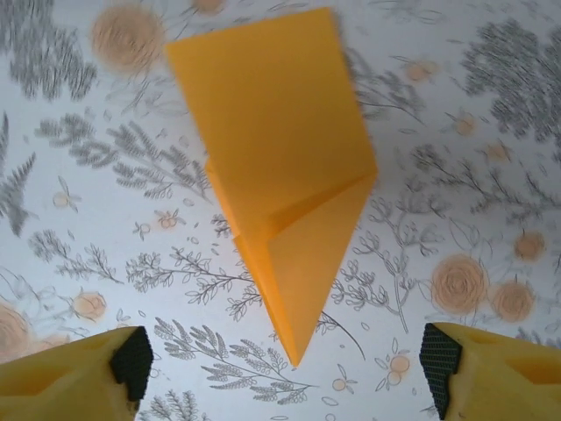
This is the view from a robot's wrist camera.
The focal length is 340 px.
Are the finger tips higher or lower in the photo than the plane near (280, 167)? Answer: lower
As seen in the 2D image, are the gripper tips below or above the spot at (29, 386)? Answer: above
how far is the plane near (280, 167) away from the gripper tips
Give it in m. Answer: 0.12
